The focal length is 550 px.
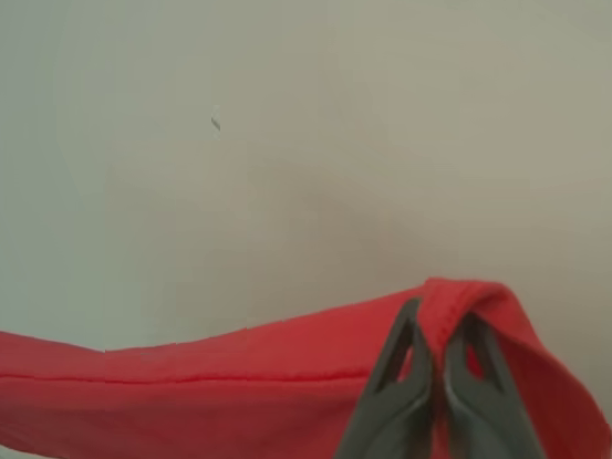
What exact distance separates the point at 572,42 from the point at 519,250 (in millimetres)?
127

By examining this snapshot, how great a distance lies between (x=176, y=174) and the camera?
399 mm

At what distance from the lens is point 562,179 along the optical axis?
279 mm

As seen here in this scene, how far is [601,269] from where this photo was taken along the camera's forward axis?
0.297 m

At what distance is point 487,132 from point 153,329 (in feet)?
1.135

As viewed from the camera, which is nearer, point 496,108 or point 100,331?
point 496,108

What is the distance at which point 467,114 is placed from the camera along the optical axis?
0.932 ft

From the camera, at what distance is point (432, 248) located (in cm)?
34.2

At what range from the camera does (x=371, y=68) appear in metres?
0.295

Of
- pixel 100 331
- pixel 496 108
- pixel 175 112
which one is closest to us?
pixel 496 108

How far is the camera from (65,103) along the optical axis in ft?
1.325

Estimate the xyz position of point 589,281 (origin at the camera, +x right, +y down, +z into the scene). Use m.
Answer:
(0.171, 0.032, 0.305)

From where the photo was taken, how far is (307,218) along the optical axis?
37.2 centimetres

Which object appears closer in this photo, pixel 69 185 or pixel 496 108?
pixel 496 108

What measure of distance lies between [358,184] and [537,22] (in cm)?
14.1

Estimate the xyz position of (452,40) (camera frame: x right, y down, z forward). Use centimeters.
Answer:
(7.2, -9.5, 26.7)

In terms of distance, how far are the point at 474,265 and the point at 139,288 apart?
279 mm

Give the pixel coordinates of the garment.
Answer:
(82, 389)
